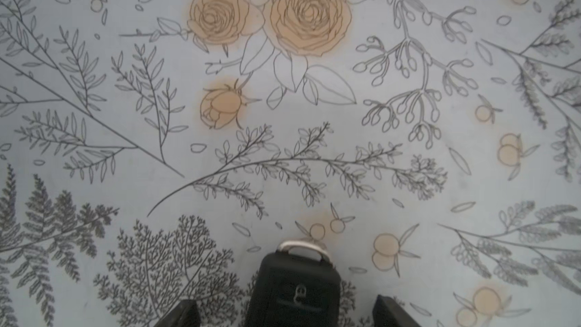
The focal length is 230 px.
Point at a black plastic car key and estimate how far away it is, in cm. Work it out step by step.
Location: (291, 321)
Edges: (248, 307), (337, 322)
Size in pixels = √((337 - 248)² + (322 - 307)²) = 90 px
True size ≈ 3.2 cm
Distance = focal length × true size / size in pixels = 230 × 3.2 / 90 = 8.2 cm
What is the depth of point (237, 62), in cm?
10.1
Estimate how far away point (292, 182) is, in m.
0.099
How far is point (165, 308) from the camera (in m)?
0.096
